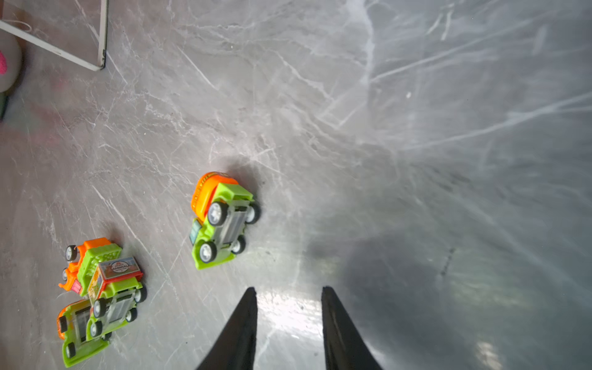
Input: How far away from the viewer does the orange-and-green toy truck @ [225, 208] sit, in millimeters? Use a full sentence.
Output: The distance between the lens and the orange-and-green toy truck @ [225, 208] is 115 mm.
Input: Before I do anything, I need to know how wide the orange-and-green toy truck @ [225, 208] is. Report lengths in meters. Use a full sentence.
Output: The orange-and-green toy truck @ [225, 208] measures 0.038 m across.
